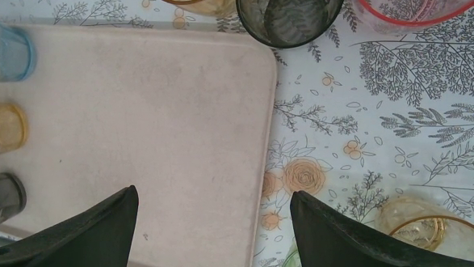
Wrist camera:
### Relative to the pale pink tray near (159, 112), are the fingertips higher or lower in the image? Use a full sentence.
The fingertips are lower in the image.

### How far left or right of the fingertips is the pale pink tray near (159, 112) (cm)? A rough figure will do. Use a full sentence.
Centering the tool tip on the pale pink tray near (159, 112) calls for a sideways translation of 6 centimeters to the left.

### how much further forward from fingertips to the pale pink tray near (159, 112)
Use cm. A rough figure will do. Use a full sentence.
Looking down the gripper's axis, the fingertips are behind the pale pink tray near (159, 112) by 17 centimeters.

